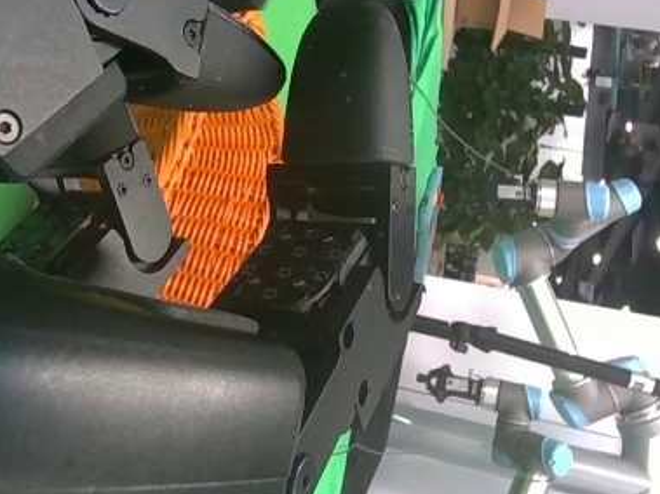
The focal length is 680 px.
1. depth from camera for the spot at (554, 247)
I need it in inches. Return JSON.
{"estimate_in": 65.5}
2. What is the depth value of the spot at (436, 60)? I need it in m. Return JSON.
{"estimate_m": 1.375}
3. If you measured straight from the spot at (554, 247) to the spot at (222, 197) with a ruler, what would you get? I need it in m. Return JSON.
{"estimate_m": 1.278}
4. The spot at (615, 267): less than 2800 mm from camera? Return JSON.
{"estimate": false}
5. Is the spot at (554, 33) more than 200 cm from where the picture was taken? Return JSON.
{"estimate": true}
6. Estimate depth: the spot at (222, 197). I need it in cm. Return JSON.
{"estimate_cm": 55.4}
